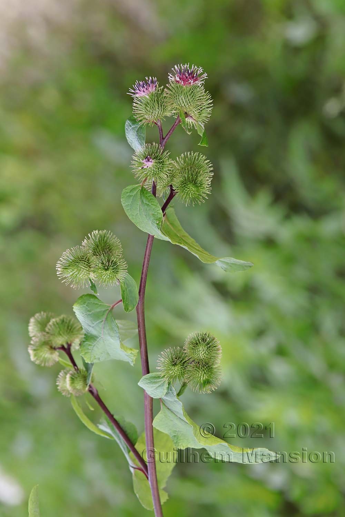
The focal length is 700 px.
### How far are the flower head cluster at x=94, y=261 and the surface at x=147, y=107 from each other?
That's roughly 10cm.

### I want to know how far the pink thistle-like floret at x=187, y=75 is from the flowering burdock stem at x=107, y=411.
Straight line: 23cm.

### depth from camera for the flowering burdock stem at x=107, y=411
Looks like 47cm.

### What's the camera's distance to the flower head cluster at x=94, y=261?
45cm from the camera.

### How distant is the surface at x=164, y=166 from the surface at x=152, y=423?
About 16cm.

